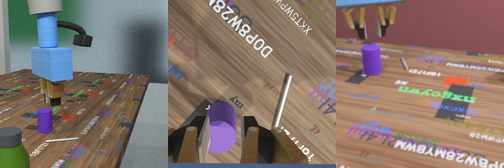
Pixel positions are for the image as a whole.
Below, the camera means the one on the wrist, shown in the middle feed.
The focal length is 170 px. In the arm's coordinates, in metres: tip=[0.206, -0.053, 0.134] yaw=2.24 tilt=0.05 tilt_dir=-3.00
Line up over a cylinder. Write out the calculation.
Cylinder: pixel (222, 127)
Spot straight below the gripper: (228, 101)
Gap right in the image ≈ -0.004 m
Gap up in the image ≈ -0.006 m
Image right, in the arm's axes = (cos(yaw), sin(yaw)) = (cos(2.24), sin(2.24)) = (-0.620, 0.784)
Image up, in the arm's axes = (-sin(yaw), cos(yaw)) = (-0.784, -0.620)
Move = gap right · image right + gap up · image up = -0.004 · (-0.620, 0.784) + (-0.006) · (-0.784, -0.620) = (0.007, 0.001) m
New position = tip + move = (0.206, -0.053) + (0.007, 0.001) = (0.213, -0.052) m
Length of the move = √(0.007² + 0.001²) = 0.007 m
Lined up before moving (within 0.02 m)? 0.007 < 0.02, so yes
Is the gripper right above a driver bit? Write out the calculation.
Driver bit: pixel (283, 100)
Spot straight below the gripper: (228, 101)
Gap right in the image ≈ 0.060 m
Gap up in the image ≈ 0.002 m
Image right, in the arm's axes = (cos(yaw), sin(yaw)) = (cos(2.24), sin(2.24)) = (-0.620, 0.784)
Image up, in the arm's axes = (-sin(yaw), cos(yaw)) = (-0.784, -0.620)
Move = gap right · image right + gap up · image up = 0.060 · (-0.620, 0.784) + 0.002 · (-0.784, -0.620) = (-0.039, 0.046) m
New position = tip + move = (0.206, -0.053) + (-0.039, 0.046) = (0.167, -0.007) m
Length of the move = √((-0.039)² + 0.046²) = 0.060 m
Lined up (within 0.02 m)? 0.060 ≥ 0.02, so no
